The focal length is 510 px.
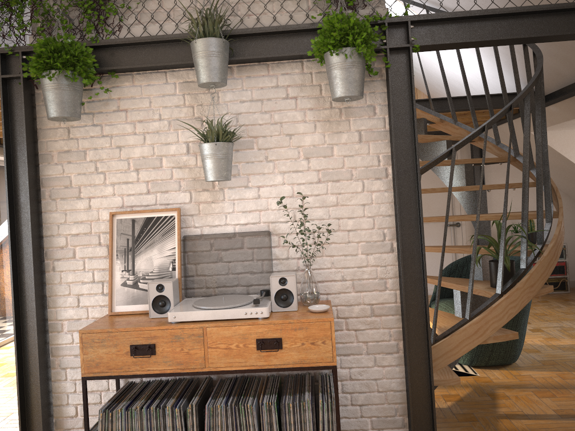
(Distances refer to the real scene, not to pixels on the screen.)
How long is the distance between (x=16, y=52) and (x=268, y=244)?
183 centimetres

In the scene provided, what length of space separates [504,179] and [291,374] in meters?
5.74

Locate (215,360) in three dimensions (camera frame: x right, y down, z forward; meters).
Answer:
(-0.35, 0.71, 2.50)

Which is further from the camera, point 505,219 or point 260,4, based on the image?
point 505,219

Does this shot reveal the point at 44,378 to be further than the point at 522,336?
No

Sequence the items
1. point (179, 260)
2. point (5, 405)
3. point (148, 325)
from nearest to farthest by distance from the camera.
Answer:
point (148, 325) < point (179, 260) < point (5, 405)

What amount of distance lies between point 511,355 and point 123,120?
11.9 ft

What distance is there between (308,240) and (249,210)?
38cm

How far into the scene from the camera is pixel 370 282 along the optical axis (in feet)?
9.53

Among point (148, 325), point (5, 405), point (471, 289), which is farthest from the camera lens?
point (5, 405)

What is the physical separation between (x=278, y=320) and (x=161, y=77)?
5.09 ft

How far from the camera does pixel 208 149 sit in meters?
2.67

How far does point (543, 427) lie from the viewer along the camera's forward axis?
3.27 m

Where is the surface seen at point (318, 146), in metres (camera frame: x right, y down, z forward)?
(0.18, -0.40, 2.90)

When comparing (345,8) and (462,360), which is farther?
(462,360)

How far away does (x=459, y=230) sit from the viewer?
7.51 meters

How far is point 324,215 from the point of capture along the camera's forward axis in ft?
9.53

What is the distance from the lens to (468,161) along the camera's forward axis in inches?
166

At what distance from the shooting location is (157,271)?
287cm

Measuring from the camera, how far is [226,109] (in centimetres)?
291

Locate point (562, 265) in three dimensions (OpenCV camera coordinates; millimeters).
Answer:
(3847, 695, 7104)

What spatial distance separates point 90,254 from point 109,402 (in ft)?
2.75

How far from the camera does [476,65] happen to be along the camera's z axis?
5.50 meters
